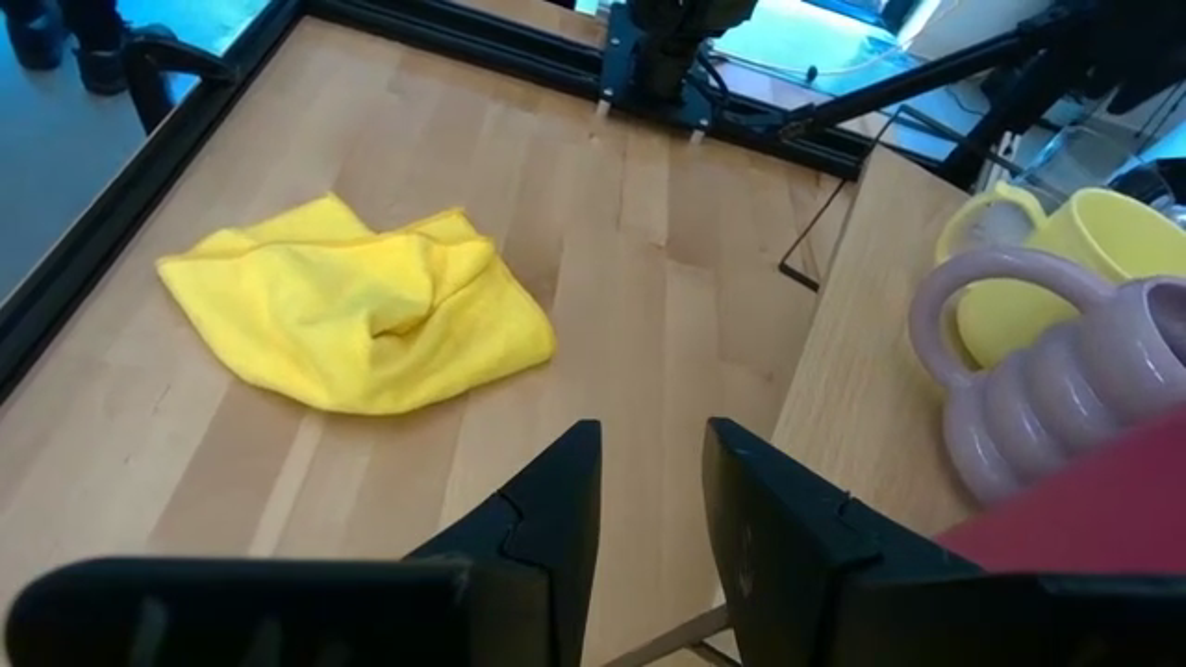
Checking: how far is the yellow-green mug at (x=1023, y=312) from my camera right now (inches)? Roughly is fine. 11 inches.
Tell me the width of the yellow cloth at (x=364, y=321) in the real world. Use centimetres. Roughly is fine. 20 centimetres.
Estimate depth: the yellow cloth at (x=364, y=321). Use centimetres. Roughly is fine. 35 centimetres.
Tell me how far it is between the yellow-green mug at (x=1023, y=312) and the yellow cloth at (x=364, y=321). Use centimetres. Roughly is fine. 35 centimetres.
